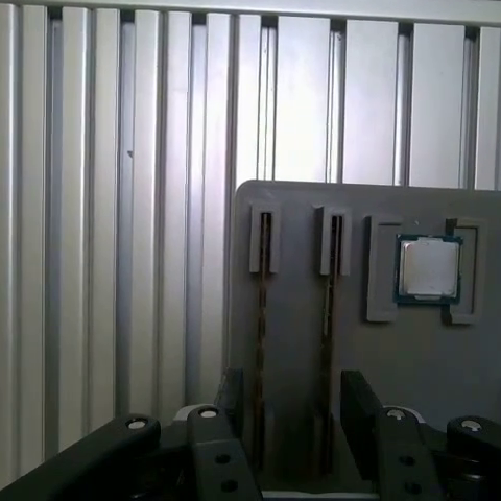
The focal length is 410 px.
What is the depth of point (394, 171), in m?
0.236
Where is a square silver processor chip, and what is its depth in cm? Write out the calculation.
Pixel: (428, 260)
Endpoints: (428, 299), (430, 237)
Apparent span = sqrt((430 - 428)^2 + (299 - 237)^2) = 62 px
Physical span ≈ 3.3 cm
Depth = focal length * physical span / apparent span = 410 * 3.3 / 62 = 21.8 cm
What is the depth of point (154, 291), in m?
0.234
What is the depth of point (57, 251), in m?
0.232
